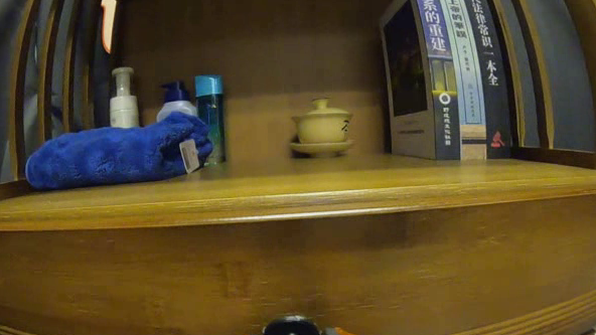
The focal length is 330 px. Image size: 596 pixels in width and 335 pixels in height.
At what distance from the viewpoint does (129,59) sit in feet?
1.806

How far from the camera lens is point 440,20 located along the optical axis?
34.1 centimetres

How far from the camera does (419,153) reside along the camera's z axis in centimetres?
39.5

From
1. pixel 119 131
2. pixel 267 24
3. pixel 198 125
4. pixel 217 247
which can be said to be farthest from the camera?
pixel 267 24

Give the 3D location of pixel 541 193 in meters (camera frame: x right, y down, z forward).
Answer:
(0.151, 0.012, 0.164)

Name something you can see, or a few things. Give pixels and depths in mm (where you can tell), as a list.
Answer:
- wooden countertop [345, 186]
- folded blue towel [113, 154]: 295 mm
- lidded ceramic cup [321, 128]: 470 mm

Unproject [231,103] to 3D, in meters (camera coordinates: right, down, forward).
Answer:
(-0.116, -0.132, 0.564)

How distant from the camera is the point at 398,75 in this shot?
1.442ft

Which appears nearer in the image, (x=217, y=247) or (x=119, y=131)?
(x=217, y=247)

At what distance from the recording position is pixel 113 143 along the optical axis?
0.968 feet

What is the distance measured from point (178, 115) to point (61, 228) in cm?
28.9

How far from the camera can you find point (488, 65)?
345 millimetres

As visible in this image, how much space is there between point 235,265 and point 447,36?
37.2cm

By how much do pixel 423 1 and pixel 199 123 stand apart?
0.350 meters

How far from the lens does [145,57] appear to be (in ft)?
1.810

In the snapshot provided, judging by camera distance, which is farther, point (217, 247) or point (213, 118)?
point (213, 118)

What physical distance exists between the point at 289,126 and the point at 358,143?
0.411 feet

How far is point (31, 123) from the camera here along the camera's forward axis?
13.05 inches
